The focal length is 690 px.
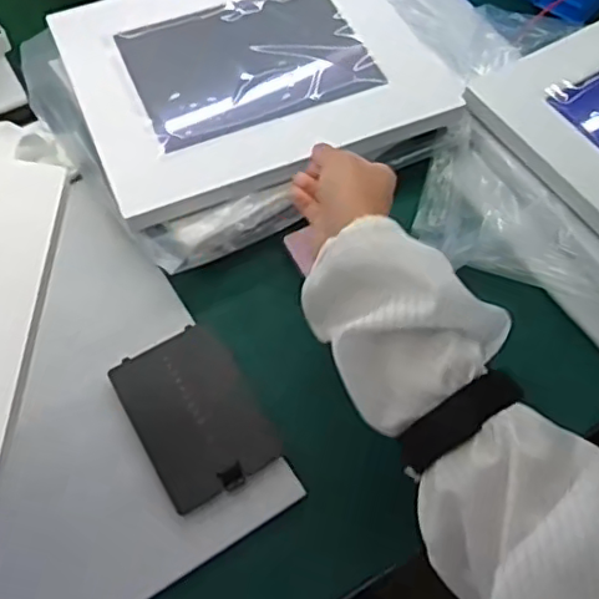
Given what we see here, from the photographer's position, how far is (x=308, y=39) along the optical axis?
61.5 cm

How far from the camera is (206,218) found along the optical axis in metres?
0.54

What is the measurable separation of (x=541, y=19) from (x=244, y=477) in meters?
0.54

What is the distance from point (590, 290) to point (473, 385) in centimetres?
22.2

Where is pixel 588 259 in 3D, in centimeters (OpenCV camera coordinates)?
(23.5, -3.3, 56.3)

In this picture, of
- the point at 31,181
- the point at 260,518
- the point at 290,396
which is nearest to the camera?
the point at 31,181

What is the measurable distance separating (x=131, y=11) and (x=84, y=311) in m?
0.29

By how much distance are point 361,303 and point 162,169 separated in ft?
0.77

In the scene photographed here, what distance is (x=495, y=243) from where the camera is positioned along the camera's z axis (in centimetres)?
56.2

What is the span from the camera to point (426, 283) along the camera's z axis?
1.214ft

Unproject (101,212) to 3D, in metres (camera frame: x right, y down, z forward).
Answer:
(-0.167, -0.074, 0.581)

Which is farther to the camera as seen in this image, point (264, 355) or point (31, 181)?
point (264, 355)

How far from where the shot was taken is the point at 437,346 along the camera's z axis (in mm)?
374

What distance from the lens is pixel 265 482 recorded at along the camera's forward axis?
1.574ft

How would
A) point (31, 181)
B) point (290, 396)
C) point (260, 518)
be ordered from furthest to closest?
point (290, 396), point (260, 518), point (31, 181)

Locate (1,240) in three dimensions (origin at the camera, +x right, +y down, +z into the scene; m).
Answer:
(-0.146, -0.029, 0.340)

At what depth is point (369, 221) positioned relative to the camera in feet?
1.32

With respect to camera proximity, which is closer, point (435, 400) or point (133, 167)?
point (435, 400)

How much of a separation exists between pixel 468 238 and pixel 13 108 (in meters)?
0.42

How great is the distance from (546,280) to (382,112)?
0.19 metres

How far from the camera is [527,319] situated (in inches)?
21.35

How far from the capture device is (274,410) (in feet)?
1.70

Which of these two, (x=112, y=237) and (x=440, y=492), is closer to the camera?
(x=440, y=492)
